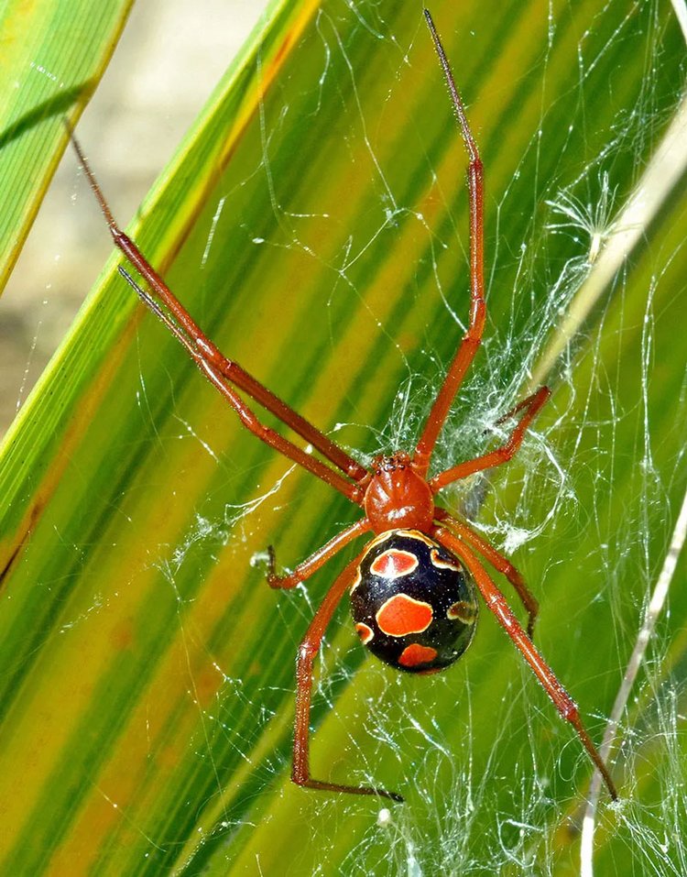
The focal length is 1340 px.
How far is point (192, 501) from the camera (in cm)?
7.6
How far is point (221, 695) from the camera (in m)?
0.08
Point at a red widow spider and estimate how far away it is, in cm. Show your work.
Pixel: (392, 500)
Opposite edges: (68, 126), (612, 797)
Span in pixels = sqrt((612 - 68)^2 + (797 - 126)^2) = 864 px
Real span: about 4.9 cm
Distance from the camera = focal length * real span / span in pixels = 1340 * 4.9 / 864 = 7.6 cm
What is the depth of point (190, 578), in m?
0.08
